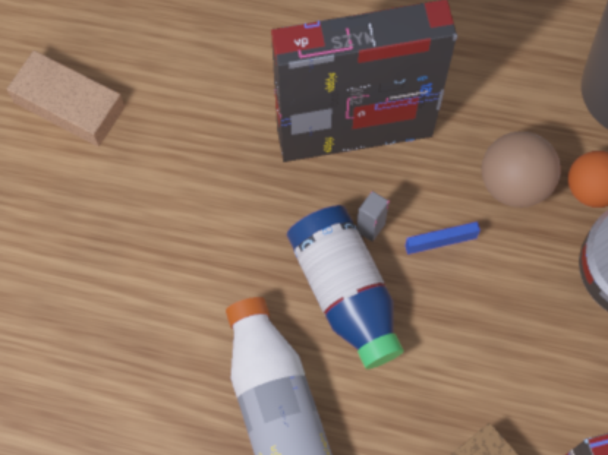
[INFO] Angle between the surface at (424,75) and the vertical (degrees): 0
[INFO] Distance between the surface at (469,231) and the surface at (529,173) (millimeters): 62
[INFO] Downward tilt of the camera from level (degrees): 71
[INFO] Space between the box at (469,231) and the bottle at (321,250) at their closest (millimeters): 31
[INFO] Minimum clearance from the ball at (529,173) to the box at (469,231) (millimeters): 23
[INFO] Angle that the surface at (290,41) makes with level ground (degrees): 0
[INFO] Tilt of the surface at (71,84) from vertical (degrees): 90
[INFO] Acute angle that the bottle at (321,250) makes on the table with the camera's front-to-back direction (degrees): 24
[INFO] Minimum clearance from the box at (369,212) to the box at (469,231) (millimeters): 22
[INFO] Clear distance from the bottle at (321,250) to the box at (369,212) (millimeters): 4
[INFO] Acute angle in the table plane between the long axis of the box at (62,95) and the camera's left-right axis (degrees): 29
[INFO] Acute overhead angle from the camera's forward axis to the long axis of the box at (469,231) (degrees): 77
